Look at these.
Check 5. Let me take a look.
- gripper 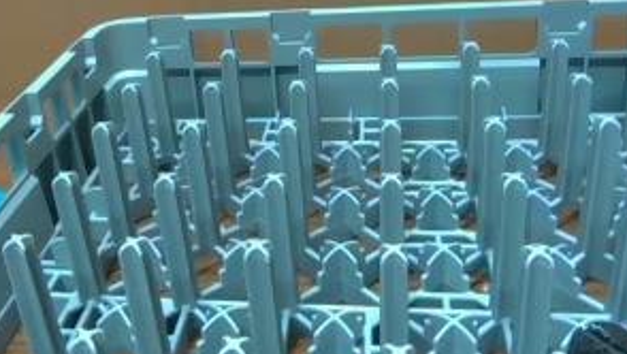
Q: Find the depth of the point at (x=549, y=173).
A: 18.8 inches
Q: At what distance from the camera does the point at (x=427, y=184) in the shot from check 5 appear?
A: 18.1 inches
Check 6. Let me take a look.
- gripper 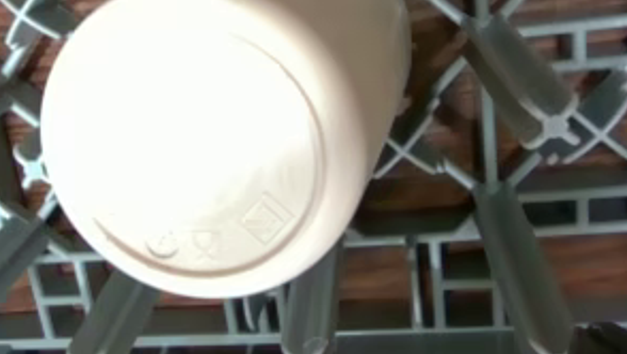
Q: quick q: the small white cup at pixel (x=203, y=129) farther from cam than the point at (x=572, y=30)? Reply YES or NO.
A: NO
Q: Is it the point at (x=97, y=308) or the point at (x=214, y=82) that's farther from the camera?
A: The point at (x=97, y=308)
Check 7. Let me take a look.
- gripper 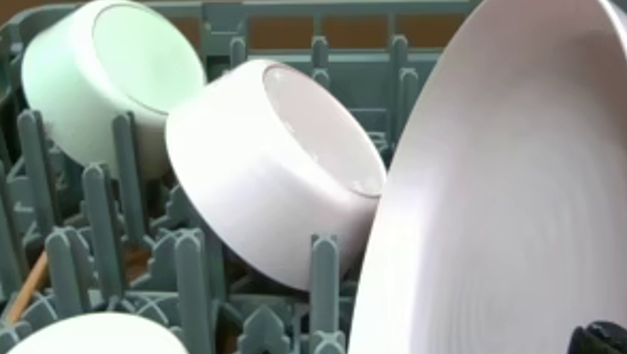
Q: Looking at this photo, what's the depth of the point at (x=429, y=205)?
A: 11.2 inches
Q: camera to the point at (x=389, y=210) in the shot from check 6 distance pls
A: 9.5 inches
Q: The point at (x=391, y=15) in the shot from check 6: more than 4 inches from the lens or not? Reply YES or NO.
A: YES
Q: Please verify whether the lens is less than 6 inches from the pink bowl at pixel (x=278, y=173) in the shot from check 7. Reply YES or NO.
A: NO
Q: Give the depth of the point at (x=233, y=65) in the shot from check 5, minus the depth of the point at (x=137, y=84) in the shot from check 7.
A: 3.8 inches
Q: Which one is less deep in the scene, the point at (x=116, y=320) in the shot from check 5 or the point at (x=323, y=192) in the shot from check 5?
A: The point at (x=116, y=320) in the shot from check 5
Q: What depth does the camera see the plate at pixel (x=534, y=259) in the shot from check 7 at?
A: 8.7 inches
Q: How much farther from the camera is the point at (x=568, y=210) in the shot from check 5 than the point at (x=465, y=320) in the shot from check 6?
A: 7.8 inches
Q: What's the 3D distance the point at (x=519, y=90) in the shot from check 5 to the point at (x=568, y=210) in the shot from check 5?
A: 3.6 inches
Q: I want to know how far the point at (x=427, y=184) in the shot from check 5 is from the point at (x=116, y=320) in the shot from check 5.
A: 8.7 inches
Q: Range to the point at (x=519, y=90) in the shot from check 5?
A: 19.1 inches
